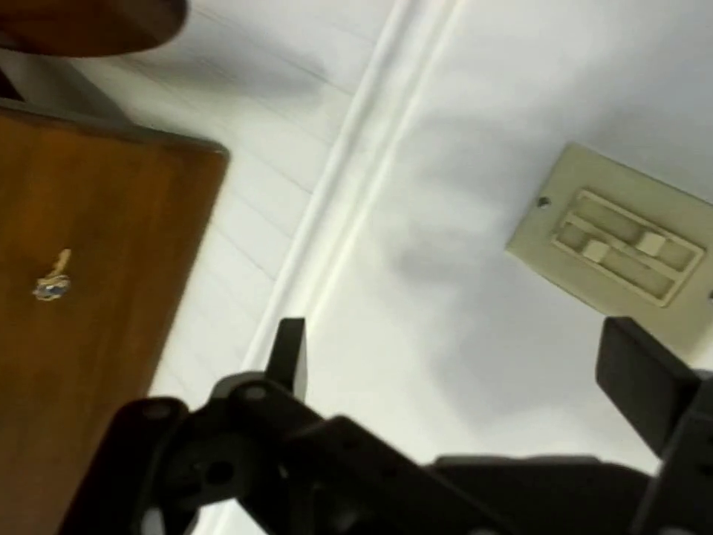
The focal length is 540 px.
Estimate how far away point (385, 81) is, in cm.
42.1
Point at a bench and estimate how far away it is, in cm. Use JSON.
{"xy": [23, 387], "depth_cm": 52.9}
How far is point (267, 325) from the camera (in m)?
0.528
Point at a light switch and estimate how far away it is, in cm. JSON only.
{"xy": [627, 249], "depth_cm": 27.7}
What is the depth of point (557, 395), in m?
0.355
